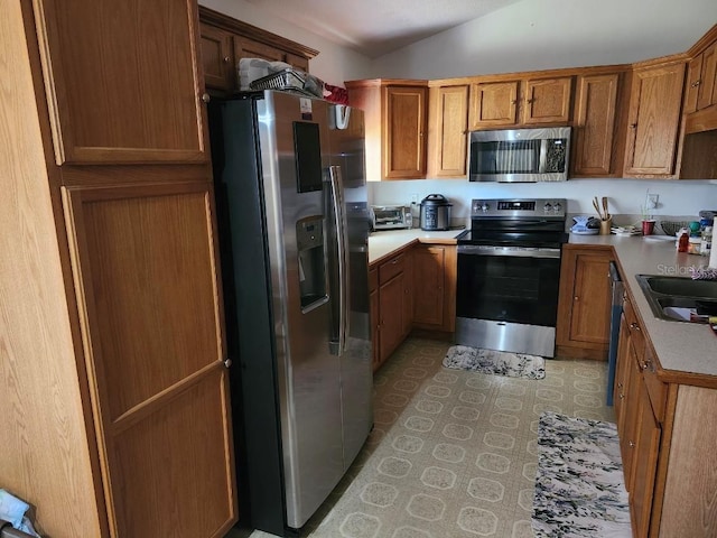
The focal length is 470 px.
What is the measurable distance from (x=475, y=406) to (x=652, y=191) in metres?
2.31

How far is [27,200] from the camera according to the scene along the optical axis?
3.68ft

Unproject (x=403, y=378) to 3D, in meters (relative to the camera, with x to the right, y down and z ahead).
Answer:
(0.32, 0.78, 3.37)

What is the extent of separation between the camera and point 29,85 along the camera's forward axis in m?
1.03

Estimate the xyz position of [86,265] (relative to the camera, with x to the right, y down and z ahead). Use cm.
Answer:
(-67, -1, 116)

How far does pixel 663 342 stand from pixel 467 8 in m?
3.03

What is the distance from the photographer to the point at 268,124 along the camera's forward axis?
1.61 metres

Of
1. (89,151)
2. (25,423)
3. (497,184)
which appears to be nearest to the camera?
(89,151)

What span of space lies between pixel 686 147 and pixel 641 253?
0.87 metres

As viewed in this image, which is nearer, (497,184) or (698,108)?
(698,108)

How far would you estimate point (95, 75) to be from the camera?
45.2 inches

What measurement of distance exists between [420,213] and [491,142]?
0.86 metres

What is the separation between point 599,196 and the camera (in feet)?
12.8

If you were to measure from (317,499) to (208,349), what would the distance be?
89cm

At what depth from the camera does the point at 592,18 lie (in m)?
3.64

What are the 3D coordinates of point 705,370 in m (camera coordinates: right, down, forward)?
(1.01, 0.30, 1.37)

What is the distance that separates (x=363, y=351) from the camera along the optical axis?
2.43 meters

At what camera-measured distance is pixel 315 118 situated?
6.04ft

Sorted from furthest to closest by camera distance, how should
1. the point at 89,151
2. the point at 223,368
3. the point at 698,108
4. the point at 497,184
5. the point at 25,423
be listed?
1. the point at 497,184
2. the point at 698,108
3. the point at 223,368
4. the point at 25,423
5. the point at 89,151

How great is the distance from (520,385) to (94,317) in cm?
280

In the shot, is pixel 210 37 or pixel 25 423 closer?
pixel 25 423

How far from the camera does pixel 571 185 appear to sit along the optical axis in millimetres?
3959

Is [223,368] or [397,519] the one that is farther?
[397,519]
